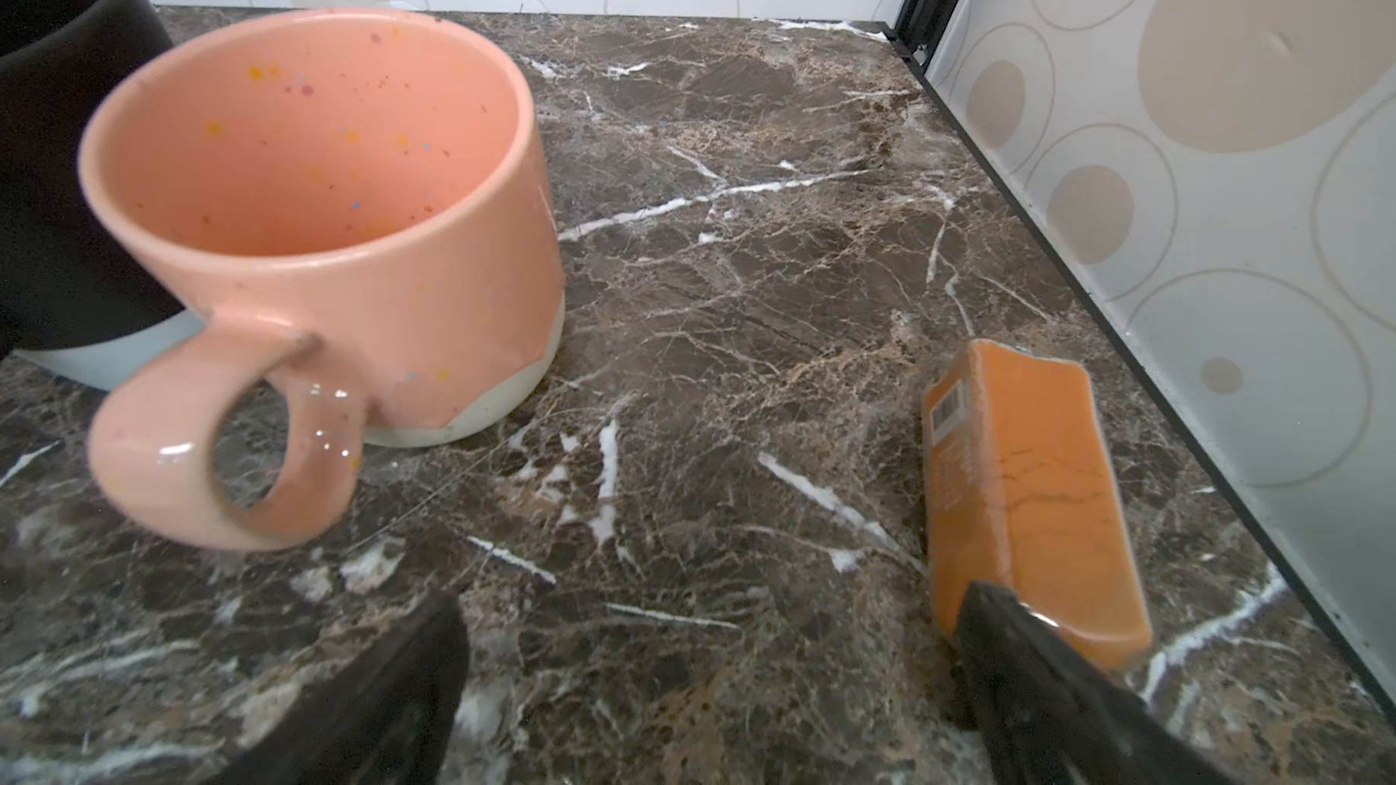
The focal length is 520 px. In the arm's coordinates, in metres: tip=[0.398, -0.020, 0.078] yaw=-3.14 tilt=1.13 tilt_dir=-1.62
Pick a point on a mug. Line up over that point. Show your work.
Mug: at (314, 166)
Going straight down, the gripper lands at: (683, 662)
Gap right in the picture ≈ -0.121 m
Gap up in the picture ≈ 0.114 m
Picture right, in the arm's axes = (cos(yaw), sin(yaw)) = (cos(-3.14), sin(-3.14)) = (-1.000, -0.002)
Picture up, in the arm's axes = (-sin(yaw), cos(yaw)) = (0.002, -1.000)
Move = gap right × picture right + gap up × picture up = -0.121 × (-1.000, -0.002) + 0.114 × (0.002, -1.000) = (0.121, -0.114) m
Goal = tip + move = (0.398, -0.020) + (0.121, -0.114) = (0.519, -0.134) m
Distance to move = √(0.121² + (-0.114)²) = 0.166 m
Lined up before moving (within 0.02 m)? 0.166 ≥ 0.02, so no
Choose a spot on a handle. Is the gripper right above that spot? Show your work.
Handle: at (156, 425)
Going straight down, the gripper lands at: (683, 662)
Gap right in the picture ≈ -0.095 m
Gap up in the picture ≈ 0.022 m
Picture right, in the arm's axes = (cos(yaw), sin(yaw)) = (cos(-3.14), sin(-3.14)) = (-1.000, -0.002)
Picture up, in the arm's axes = (-sin(yaw), cos(yaw)) = (0.002, -1.000)
Move = gap right × picture right + gap up × picture up = -0.095 × (-1.000, -0.002) + 0.022 × (0.002, -1.000) = (0.095, -0.022) m
Goal = tip + move = (0.398, -0.020) + (0.095, -0.022) = (0.493, -0.042) m
Distance to move = √(0.095² + (-0.022)²) = 0.098 m
Lined up (within 0.02 m)? 0.098 ≥ 0.02, so no
